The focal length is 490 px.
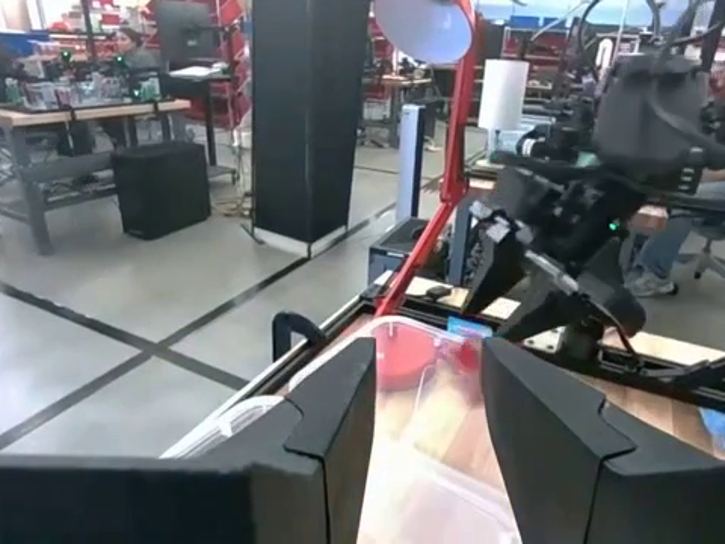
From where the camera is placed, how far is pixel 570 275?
14.78 inches

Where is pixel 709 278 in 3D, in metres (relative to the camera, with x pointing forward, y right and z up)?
(3.119, 2.323, -0.045)

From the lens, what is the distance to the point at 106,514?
37 millimetres

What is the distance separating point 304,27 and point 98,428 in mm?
2354

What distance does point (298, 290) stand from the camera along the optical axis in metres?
2.916

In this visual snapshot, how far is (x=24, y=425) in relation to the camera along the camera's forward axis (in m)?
1.897

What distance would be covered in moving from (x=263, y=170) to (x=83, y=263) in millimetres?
1285

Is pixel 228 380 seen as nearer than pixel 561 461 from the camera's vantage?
No

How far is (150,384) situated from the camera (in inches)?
83.17

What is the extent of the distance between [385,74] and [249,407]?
18.228ft

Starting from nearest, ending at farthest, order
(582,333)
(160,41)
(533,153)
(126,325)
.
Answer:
(582,333) < (533,153) < (126,325) < (160,41)

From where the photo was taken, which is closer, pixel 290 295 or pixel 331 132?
pixel 290 295

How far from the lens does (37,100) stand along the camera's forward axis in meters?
3.179

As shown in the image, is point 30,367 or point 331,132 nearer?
point 30,367

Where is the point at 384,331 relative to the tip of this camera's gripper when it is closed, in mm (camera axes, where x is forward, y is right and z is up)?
(478, 10, -52)

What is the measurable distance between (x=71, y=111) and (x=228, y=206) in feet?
4.169

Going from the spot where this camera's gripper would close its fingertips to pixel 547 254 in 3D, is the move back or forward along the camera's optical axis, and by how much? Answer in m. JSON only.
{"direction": "forward", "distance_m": 0.284}

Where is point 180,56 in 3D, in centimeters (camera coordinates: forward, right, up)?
(413.0, -149.9, 178.0)

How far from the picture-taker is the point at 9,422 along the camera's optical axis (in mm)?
1907

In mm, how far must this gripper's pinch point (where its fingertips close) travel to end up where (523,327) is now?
306

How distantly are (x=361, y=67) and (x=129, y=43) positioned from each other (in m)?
1.913

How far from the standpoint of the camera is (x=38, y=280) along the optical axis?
2.951m

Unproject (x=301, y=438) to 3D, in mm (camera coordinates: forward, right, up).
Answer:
(64, -8, -22)

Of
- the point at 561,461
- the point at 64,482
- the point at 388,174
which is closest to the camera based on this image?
the point at 64,482

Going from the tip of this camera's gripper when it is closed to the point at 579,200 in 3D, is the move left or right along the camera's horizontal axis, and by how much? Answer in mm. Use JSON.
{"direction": "right", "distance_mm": 154}

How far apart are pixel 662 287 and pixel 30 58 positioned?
4.306m

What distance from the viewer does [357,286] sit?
3009mm
